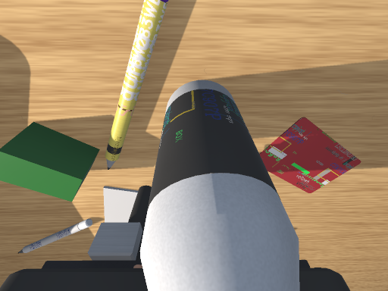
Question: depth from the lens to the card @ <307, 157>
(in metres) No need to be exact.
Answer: 0.16

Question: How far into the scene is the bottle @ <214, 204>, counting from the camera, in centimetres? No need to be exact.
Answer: 5

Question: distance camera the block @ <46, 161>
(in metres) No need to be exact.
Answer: 0.12

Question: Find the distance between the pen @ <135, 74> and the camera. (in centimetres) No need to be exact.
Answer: 10

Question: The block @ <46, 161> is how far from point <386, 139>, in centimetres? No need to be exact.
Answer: 25

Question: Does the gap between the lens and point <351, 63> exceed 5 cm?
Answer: Yes

